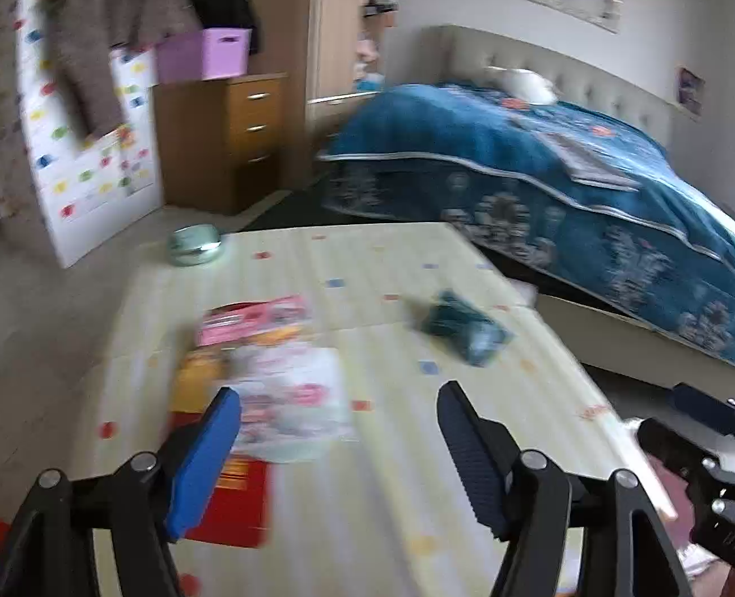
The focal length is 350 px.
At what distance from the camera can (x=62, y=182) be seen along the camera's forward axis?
0.852m

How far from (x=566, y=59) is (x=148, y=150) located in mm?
2559

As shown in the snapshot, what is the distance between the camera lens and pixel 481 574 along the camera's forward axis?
150 mm

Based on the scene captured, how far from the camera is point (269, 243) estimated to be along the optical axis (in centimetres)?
41.3

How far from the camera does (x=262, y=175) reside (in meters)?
1.450

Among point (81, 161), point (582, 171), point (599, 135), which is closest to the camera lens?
point (582, 171)

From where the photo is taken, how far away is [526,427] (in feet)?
0.793

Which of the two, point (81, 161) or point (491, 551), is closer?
point (491, 551)

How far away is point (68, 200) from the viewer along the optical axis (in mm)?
905

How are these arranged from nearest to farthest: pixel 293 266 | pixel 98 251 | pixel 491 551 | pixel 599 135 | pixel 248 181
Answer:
1. pixel 491 551
2. pixel 293 266
3. pixel 98 251
4. pixel 248 181
5. pixel 599 135

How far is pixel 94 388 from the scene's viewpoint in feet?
0.712

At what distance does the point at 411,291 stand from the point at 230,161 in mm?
1166

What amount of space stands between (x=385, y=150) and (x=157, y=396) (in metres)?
0.469

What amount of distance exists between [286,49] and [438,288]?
1.437 m

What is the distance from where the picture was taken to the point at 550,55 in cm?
169.2

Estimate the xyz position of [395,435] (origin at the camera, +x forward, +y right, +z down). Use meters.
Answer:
(0.228, 0.020, 0.094)

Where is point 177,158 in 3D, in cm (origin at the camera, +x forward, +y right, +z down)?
(127.1, -81.1, -61.8)

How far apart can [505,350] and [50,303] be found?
1.322 m

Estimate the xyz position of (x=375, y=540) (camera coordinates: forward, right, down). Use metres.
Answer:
(0.166, 0.007, 0.138)

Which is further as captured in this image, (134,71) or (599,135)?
(599,135)

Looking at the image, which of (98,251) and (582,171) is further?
(98,251)

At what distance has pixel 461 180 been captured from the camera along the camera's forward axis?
1.856ft

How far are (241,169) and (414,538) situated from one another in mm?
1428
